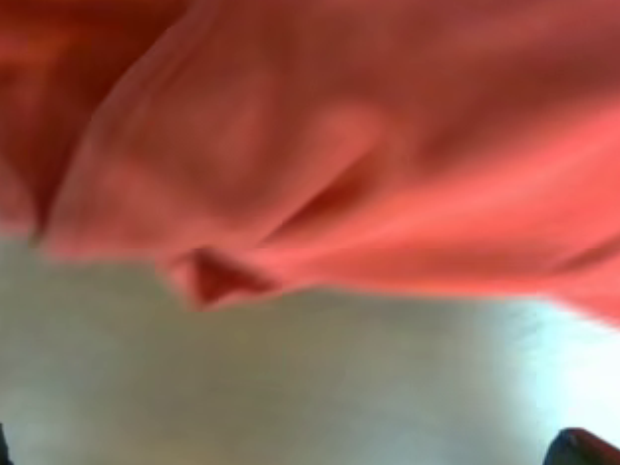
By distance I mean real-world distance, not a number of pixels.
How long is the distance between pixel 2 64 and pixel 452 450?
0.23m

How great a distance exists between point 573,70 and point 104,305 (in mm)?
190

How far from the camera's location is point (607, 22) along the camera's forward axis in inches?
7.20

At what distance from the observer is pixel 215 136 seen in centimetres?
17.9

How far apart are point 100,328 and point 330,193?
132 millimetres

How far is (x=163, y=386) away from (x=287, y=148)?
14.7 cm

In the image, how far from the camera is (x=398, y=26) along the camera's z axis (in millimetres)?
181

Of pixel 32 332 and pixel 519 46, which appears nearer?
pixel 519 46

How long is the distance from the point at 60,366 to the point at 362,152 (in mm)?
177

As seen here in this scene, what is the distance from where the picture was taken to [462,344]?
0.25 m

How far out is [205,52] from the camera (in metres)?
0.18

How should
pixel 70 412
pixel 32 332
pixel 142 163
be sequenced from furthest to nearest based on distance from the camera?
pixel 70 412 → pixel 32 332 → pixel 142 163

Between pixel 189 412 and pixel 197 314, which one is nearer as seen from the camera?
pixel 197 314

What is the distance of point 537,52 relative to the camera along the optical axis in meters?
0.18

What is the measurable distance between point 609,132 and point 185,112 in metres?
0.12

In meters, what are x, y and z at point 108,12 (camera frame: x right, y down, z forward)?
(-0.063, -0.069, 0.197)

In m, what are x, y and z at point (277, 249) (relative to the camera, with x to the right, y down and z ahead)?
(-0.010, 0.005, 0.194)

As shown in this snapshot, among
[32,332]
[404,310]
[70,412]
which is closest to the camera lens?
[404,310]

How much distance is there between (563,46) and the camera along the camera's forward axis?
0.18 m

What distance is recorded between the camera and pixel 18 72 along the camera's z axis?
207mm

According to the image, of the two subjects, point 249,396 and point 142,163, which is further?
point 249,396

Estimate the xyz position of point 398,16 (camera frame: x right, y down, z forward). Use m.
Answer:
(0.024, -0.060, 0.180)

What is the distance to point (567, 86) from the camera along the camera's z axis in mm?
184
